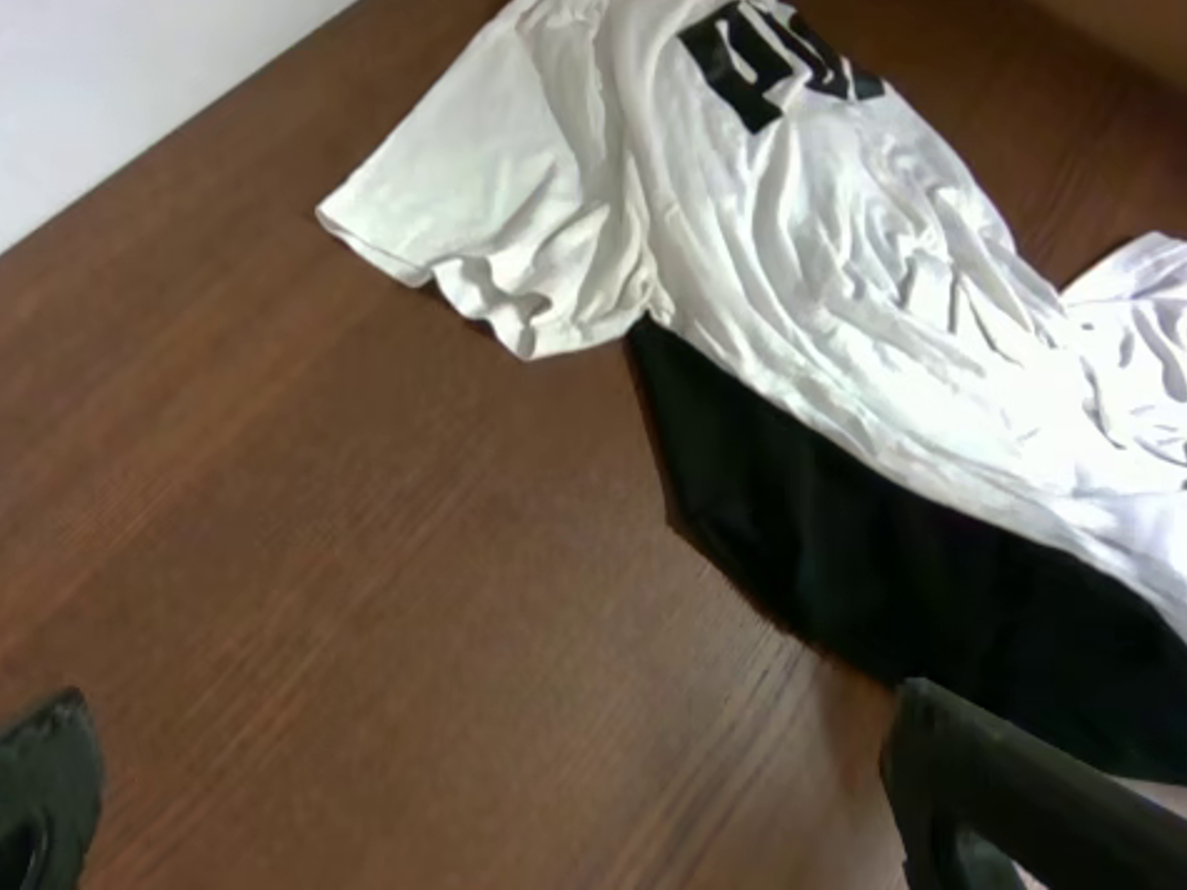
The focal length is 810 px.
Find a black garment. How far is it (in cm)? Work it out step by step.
Pixel: (913, 588)
Endpoints: (901, 681), (987, 526)
Apparent size = √((987 − 901)² + (681 − 526)²) = 177 px
Actual size ≈ 8.6 cm
Depth = focal length × actual size ÷ apparent size = 810 × 8.6 ÷ 177 = 39.4 cm
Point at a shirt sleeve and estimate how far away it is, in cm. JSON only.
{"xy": [471, 211], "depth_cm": 43.5}
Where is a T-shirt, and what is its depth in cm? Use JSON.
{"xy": [653, 163], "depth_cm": 43.9}
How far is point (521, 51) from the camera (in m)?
0.489
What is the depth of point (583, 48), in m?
0.476
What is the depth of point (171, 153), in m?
0.423
